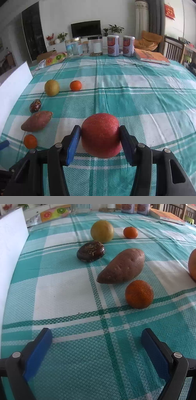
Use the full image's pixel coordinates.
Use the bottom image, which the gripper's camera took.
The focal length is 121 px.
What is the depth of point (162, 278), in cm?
16.5
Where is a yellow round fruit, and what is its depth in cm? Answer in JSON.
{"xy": [102, 231], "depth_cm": 20.9}
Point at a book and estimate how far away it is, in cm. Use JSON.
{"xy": [167, 217], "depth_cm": 42.6}
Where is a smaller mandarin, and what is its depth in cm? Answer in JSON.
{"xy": [130, 232], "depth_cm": 24.0}
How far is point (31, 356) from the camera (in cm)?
6.7
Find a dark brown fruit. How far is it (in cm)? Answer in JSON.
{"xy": [90, 251], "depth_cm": 17.5}
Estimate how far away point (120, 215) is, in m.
0.412
